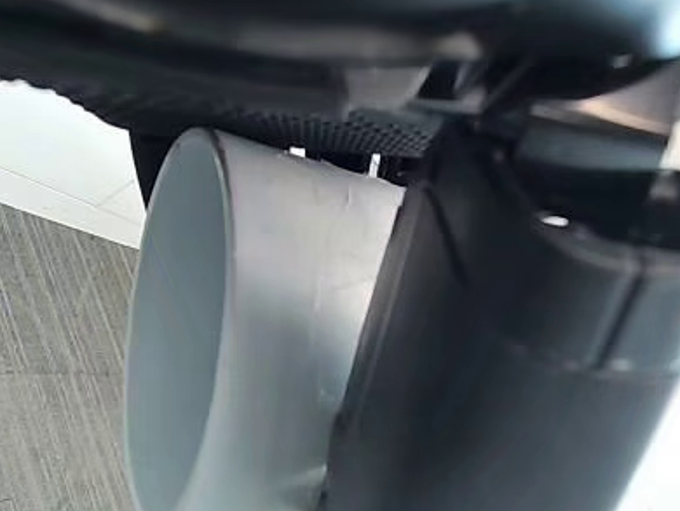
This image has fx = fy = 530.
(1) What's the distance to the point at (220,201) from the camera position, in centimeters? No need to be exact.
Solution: Close to 14 centimeters.
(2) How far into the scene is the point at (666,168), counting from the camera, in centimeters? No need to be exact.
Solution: Roughly 9 centimeters.
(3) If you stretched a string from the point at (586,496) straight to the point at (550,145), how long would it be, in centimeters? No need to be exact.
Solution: Estimated: 6 centimeters.
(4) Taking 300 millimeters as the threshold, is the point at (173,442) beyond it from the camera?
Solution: No
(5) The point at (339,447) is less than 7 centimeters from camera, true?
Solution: No
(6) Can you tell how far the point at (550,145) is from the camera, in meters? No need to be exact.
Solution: Approximately 0.09 meters.
